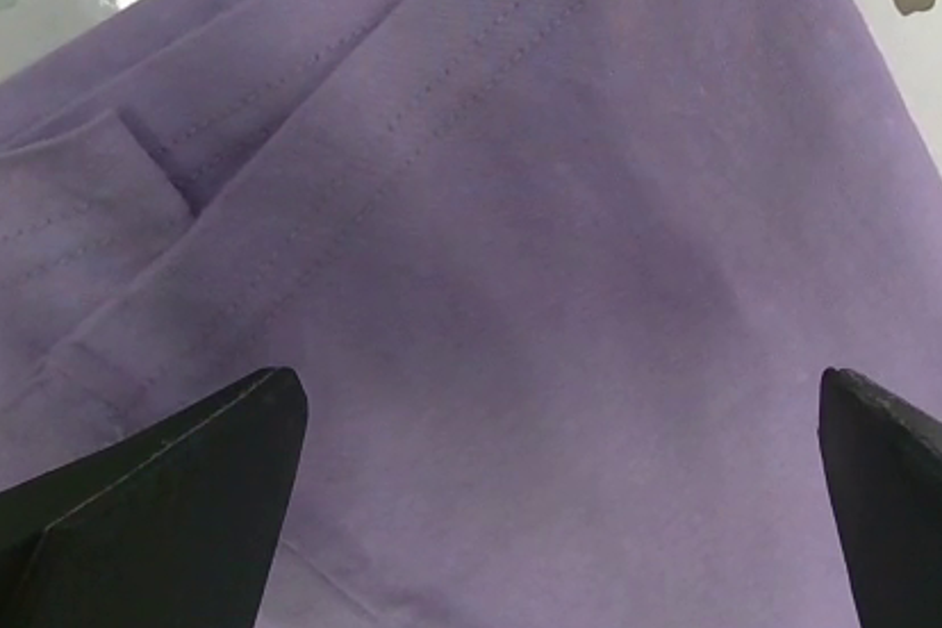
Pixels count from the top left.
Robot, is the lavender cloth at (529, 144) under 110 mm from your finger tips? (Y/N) Y.
